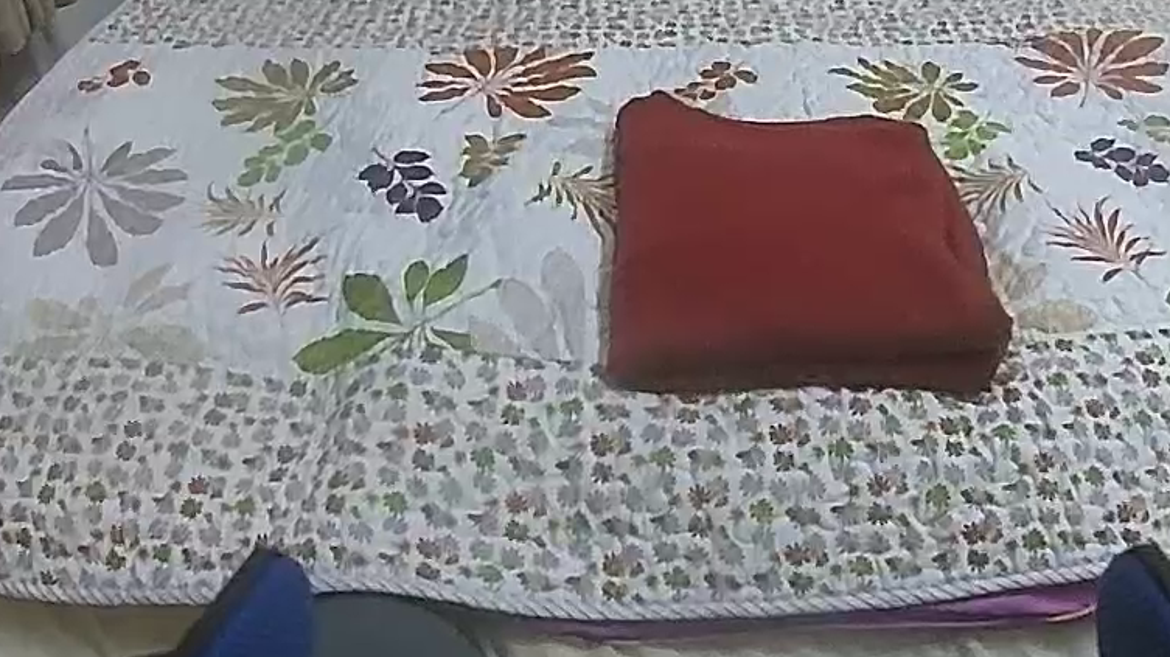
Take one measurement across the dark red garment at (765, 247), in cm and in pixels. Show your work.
Actual size ~ 23.9 cm
Edge pixels: (611, 241), (987, 258)
Size in pixels = sqrt((987 - 611)**2 + (258 - 241)**2) = 376 px
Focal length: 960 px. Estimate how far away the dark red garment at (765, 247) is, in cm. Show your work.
Depth = focal length * actual size / size in pixels = 960 * 23.9 / 376 = 61.0 cm
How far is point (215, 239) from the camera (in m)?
0.62
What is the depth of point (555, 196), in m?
0.68
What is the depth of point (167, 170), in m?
0.69
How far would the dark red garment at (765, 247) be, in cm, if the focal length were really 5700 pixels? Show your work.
Depth = focal length * actual size / size in pixels = 5700 * 23.9 / 376 = 362.3 cm
